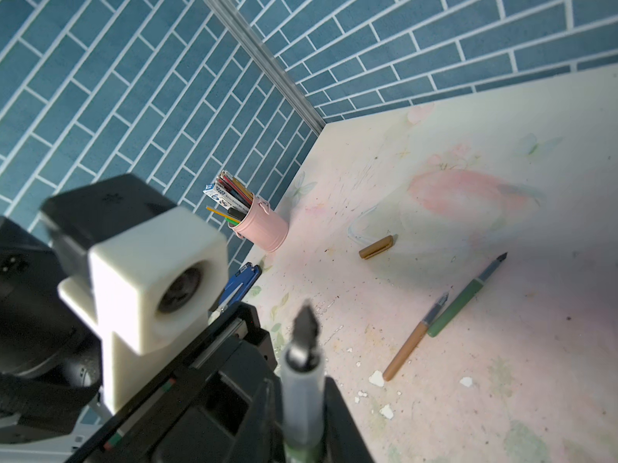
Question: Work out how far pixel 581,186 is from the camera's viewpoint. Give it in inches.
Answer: 12.0 in

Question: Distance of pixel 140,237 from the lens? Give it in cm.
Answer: 7.1 cm

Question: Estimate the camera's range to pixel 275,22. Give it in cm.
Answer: 59.1 cm

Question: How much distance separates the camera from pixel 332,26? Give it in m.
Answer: 0.523 m

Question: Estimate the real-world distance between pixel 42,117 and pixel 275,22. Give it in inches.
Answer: 20.0 in

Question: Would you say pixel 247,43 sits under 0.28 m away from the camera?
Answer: nope

